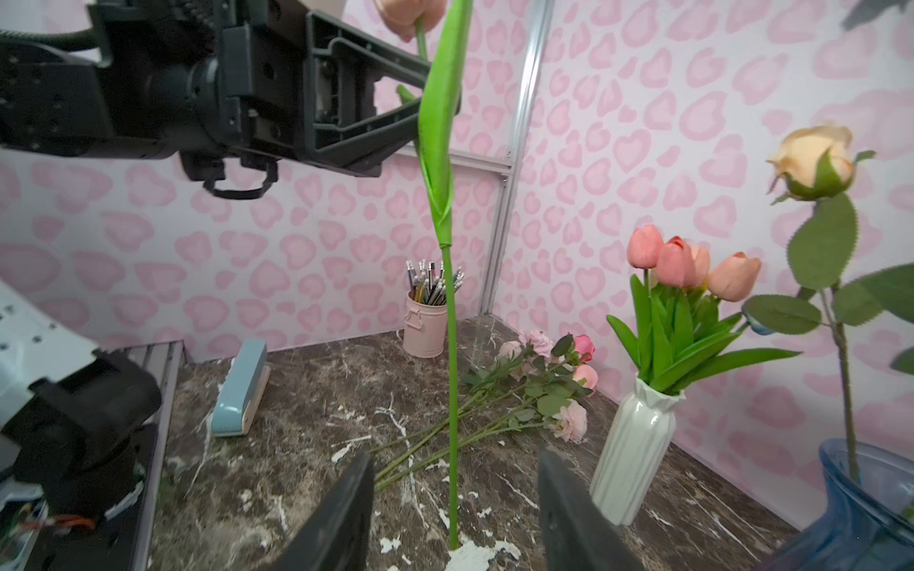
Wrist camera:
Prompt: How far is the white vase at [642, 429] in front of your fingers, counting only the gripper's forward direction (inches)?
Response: 7.7 inches forward.

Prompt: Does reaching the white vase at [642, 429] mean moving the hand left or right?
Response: Right, as far as I can tell.

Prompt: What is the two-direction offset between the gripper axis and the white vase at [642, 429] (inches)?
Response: You'd move 8.4 inches right and 8.3 inches down.

